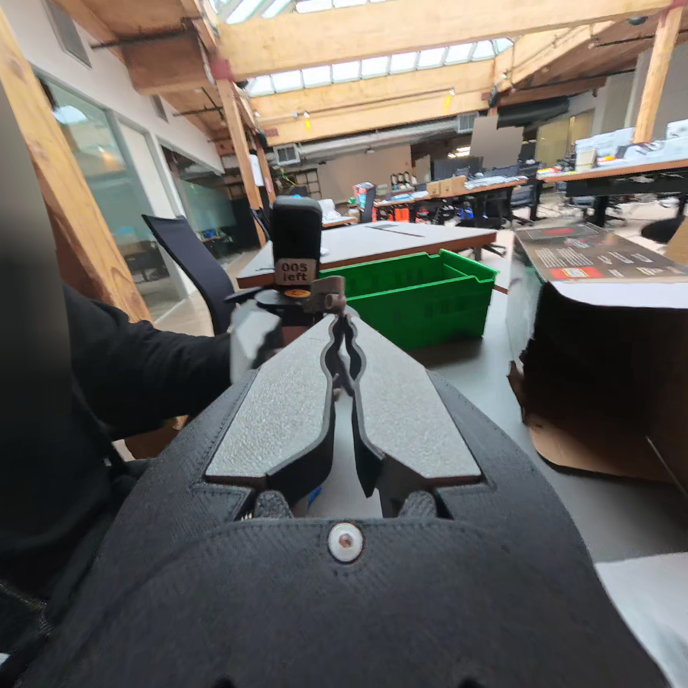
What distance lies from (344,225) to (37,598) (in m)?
3.301

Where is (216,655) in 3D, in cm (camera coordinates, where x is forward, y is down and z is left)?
(3.8, 4.1, 1.7)

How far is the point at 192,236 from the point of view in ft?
4.549

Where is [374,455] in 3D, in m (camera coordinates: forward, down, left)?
(0.069, 0.027, -0.007)

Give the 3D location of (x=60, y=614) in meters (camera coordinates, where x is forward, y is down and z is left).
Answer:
(0.225, 0.210, 0.221)

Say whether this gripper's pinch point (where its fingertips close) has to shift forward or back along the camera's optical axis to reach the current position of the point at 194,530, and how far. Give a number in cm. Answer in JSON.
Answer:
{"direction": "back", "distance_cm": 9.8}

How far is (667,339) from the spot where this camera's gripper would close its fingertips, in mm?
261

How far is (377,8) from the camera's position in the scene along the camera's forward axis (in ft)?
12.487

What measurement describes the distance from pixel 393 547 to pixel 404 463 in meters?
0.020

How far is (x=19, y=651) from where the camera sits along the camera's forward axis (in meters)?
0.204

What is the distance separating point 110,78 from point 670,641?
5508mm

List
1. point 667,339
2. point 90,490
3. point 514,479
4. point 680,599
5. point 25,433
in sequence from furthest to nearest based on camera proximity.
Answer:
point 90,490 → point 25,433 → point 667,339 → point 680,599 → point 514,479

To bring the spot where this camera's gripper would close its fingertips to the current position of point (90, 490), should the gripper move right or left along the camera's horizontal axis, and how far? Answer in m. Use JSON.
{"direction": "left", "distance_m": 0.263}

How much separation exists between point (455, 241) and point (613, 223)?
462.3 centimetres

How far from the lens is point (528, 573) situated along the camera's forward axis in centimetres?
4.6

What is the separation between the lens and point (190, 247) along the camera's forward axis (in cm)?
128.7

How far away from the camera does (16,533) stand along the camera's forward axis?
247 mm

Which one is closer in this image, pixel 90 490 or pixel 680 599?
pixel 680 599

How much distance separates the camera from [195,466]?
6.6 cm

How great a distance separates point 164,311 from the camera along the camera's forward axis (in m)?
3.846

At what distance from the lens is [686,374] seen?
0.204 m

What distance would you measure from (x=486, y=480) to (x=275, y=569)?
4.7 centimetres

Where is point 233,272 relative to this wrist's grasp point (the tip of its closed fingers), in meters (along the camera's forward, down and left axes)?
(4.736, -1.197, 1.878)

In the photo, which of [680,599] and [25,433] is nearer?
[680,599]

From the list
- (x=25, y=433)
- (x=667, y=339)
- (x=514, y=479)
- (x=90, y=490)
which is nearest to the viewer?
(x=514, y=479)

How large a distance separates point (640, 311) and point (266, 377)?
0.338m

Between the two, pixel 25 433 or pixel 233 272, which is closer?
pixel 25 433
